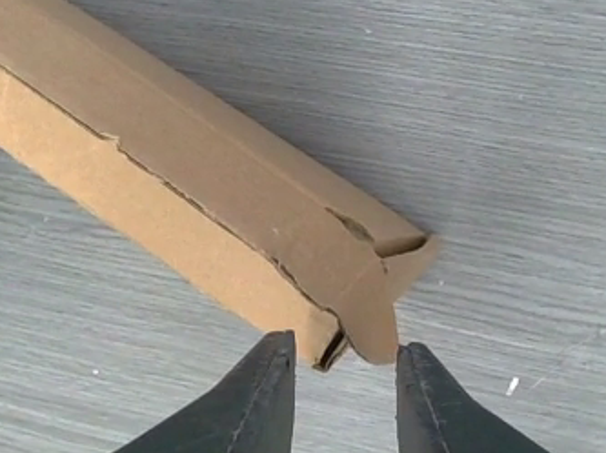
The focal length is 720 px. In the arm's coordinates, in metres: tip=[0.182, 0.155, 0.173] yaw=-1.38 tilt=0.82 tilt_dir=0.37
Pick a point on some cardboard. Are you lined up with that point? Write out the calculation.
Cardboard: at (299, 251)
Spot straight below the gripper: (361, 336)
Offset right in the picture ≈ -0.014 m
Offset up in the picture ≈ 0.020 m
Picture right, in the arm's axes = (cos(yaw), sin(yaw)) = (cos(-1.38), sin(-1.38)) = (0.190, -0.982)
Picture up, in the arm's axes = (-sin(yaw), cos(yaw)) = (0.982, 0.190)
Move = offset right * picture right + offset up * picture up = -0.014 * (0.190, -0.982) + 0.020 * (0.982, 0.190) = (0.017, 0.018) m
New position = tip + move = (0.182, 0.155) + (0.017, 0.018) = (0.199, 0.173) m
Length of the move = sqrt(0.017^2 + 0.018^2) = 0.025 m
Lined up (within 0.02 m)? 0.025 >= 0.02, so no
